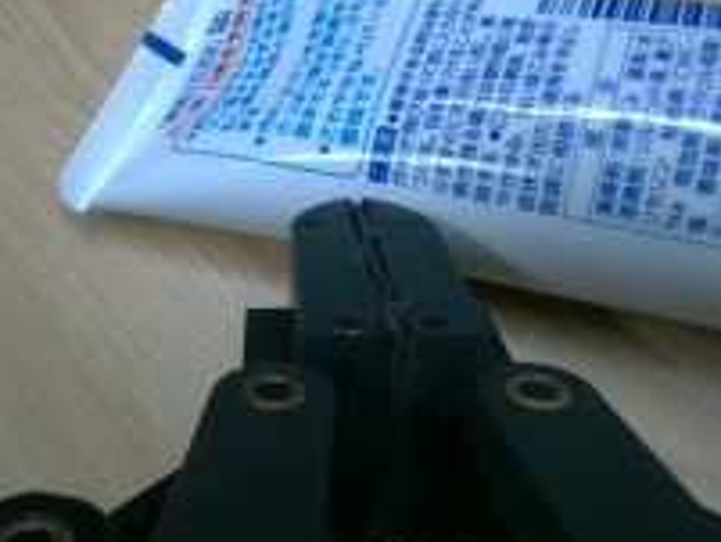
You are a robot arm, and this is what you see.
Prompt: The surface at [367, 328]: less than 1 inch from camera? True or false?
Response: False

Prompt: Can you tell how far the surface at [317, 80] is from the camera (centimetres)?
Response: 12.0

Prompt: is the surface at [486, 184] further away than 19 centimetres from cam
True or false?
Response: False

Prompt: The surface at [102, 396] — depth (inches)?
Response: 4.6

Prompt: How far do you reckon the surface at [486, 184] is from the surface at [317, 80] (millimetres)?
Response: 32

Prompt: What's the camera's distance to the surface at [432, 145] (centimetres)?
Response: 10.1

